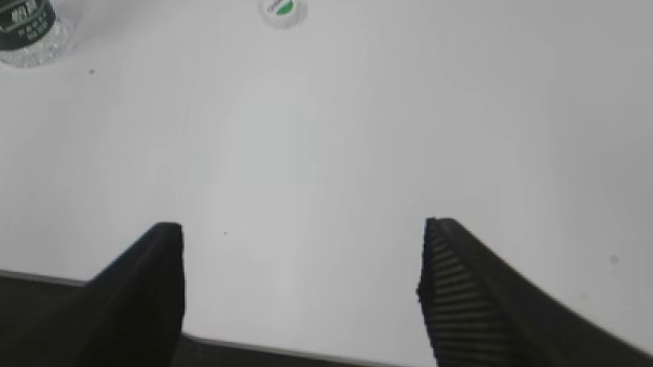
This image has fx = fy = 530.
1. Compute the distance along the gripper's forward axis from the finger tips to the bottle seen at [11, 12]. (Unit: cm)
26.8 cm in the pointing direction.
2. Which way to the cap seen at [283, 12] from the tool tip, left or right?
Left.
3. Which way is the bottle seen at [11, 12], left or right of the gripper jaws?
My answer: left.
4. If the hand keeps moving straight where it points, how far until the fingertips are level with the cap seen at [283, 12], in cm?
31.2 cm along the approach axis.
